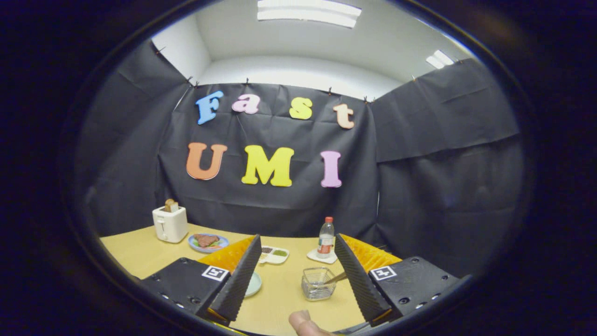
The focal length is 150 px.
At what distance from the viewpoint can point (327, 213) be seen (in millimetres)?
1068

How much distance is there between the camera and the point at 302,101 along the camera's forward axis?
45.84 inches

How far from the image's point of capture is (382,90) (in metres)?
1.36

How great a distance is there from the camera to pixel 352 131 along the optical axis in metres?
1.18

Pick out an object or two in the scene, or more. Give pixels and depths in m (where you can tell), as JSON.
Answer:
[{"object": "pale green plate", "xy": [254, 284]}, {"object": "white divided dish", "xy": [274, 254], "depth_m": 0.541}, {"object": "white toaster", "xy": [170, 224]}, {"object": "metal utensil handle", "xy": [337, 278]}, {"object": "wire cutlery holder", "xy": [318, 283]}, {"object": "bottle", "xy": [325, 238], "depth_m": 0.552}]

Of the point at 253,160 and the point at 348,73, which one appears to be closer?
the point at 253,160

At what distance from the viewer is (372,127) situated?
1176 millimetres

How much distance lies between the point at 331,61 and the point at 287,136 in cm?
138.2

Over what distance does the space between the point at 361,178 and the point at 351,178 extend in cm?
7.8

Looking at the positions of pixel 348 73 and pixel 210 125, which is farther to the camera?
pixel 348 73

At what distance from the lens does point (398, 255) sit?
2.293 ft

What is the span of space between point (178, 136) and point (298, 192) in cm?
108.5

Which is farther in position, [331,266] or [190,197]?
[190,197]

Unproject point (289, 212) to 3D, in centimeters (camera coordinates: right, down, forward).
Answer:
(-9.4, 32.2, 100.8)

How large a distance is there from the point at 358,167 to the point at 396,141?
386 mm

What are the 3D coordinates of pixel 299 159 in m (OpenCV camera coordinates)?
(-0.024, -0.105, 1.088)

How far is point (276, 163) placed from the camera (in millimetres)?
1048

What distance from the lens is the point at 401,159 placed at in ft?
2.88
